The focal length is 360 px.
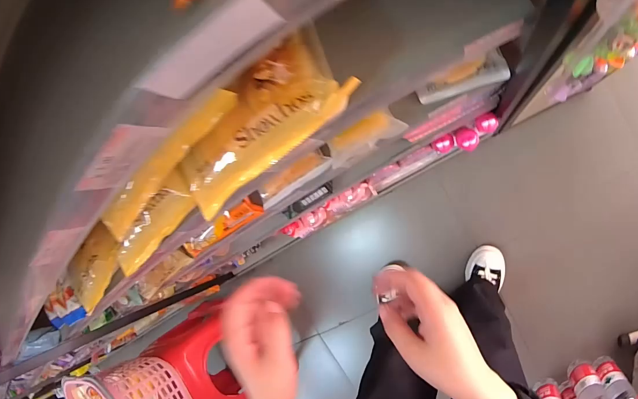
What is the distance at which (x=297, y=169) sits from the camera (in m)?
0.481

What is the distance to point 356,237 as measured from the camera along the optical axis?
4.146 feet

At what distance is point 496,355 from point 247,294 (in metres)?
0.503

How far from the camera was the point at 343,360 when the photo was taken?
1.199 metres

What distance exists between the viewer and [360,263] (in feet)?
4.043

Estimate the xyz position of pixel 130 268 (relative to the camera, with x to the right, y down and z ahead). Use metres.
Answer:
(-0.224, 0.074, 0.366)

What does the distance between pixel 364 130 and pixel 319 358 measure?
1052 mm

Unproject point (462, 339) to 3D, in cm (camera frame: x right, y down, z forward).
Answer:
(11.2, 11.4, 25.3)

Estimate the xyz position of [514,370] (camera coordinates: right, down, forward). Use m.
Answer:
(0.350, 0.320, 0.529)

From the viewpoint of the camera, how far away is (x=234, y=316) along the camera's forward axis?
0.910 ft

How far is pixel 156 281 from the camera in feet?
1.928

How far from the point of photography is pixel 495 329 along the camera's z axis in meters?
0.602

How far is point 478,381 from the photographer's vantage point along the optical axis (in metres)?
0.234

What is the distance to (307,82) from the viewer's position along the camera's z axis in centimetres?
24.7
